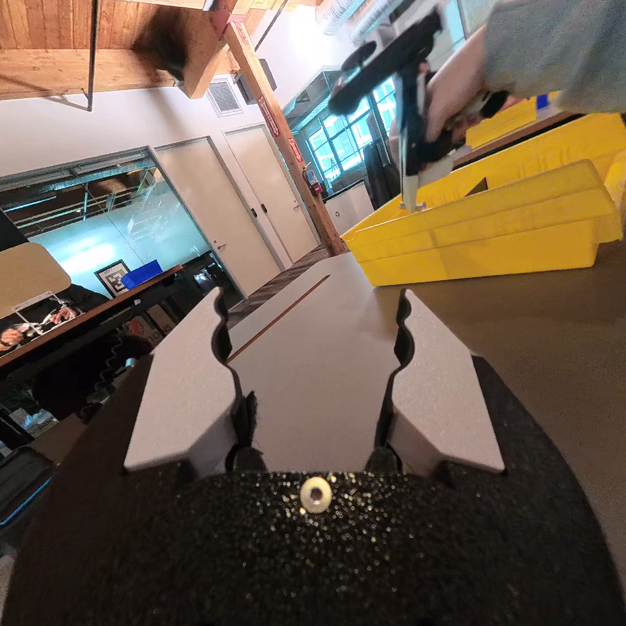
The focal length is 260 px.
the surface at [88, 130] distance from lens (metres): 3.05
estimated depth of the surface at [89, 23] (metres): 2.77
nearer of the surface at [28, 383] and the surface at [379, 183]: surface at [28, 383]
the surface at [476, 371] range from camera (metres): 0.08
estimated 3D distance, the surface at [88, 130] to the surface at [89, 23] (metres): 1.01
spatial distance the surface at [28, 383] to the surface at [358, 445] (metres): 1.98
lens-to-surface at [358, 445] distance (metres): 0.20
